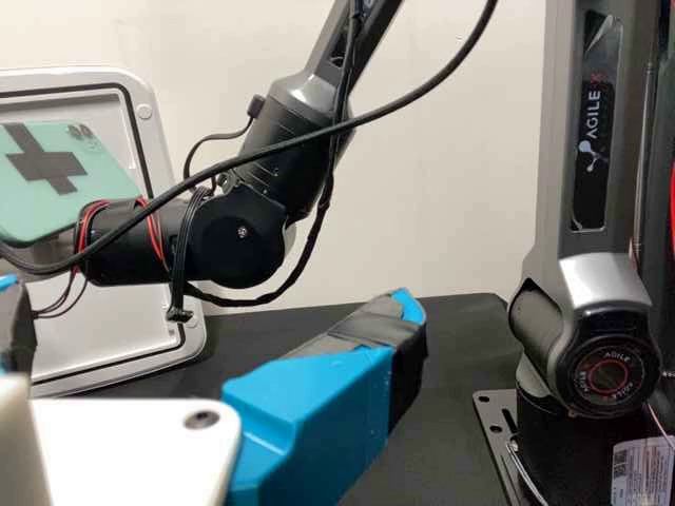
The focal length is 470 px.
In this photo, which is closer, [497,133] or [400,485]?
[400,485]

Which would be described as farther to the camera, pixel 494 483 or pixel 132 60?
pixel 132 60

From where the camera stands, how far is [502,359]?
54.5 cm

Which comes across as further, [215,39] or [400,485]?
[215,39]

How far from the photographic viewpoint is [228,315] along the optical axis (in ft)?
2.539

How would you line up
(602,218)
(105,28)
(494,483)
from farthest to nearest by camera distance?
1. (105,28)
2. (494,483)
3. (602,218)

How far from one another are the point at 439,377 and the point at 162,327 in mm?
348

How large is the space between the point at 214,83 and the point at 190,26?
0.075 m

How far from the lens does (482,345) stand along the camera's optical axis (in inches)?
22.92

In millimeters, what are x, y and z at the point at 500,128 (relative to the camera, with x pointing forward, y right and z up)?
(701, 244, 187)

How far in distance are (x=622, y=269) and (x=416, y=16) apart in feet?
1.671

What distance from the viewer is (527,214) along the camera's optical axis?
740mm

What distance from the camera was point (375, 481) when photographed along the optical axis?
1.264ft

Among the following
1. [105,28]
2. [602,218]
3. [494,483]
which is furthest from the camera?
[105,28]

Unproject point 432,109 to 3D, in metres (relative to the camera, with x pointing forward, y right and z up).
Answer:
(0.686, 0.142, 0.211)

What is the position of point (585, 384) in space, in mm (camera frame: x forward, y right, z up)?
(267, 140, -72)

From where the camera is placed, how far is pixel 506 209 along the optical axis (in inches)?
29.02

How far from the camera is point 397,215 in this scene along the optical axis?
28.72 inches

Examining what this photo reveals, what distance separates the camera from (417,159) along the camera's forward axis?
706 millimetres

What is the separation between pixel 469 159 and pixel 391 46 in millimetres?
198

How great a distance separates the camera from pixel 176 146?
675 millimetres

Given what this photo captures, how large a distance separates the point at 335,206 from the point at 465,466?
43.1 centimetres

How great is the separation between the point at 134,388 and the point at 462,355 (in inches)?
15.71
